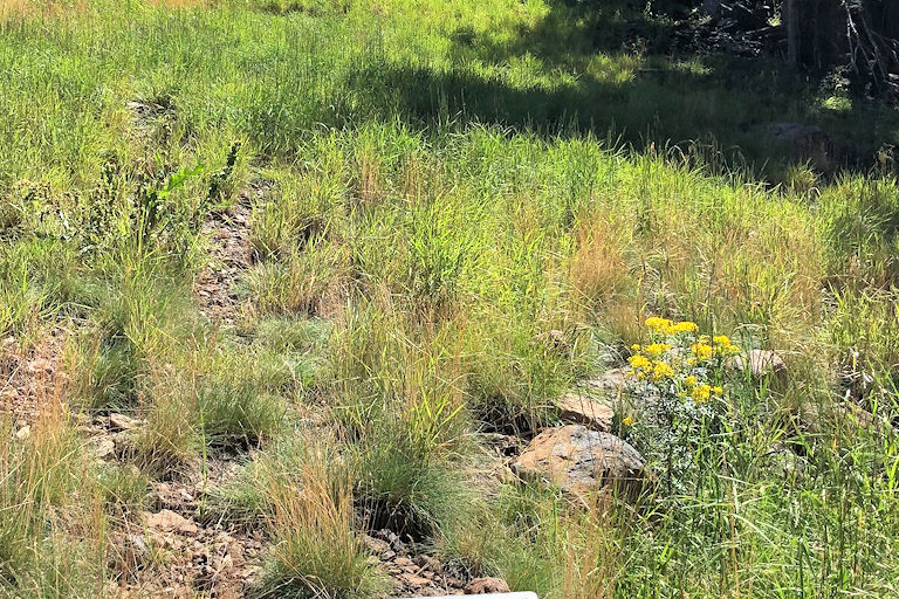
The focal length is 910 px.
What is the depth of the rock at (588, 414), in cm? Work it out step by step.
Edges: (556, 405), (613, 417)
True size ~ 25.9 cm
Size in pixels = sqrt((613 - 556)**2 + (417 - 405)**2) = 58 px
Depth = focal length * true size / size in pixels = 910 * 25.9 / 58 = 406.4 cm
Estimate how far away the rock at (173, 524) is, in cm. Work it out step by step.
Edges: (140, 517), (197, 525)
True size ~ 19.9 cm
Size in pixels = sqrt((197 - 140)**2 + (525 - 517)**2) = 58 px
Depth = focal length * true size / size in pixels = 910 * 19.9 / 58 = 312.2 cm
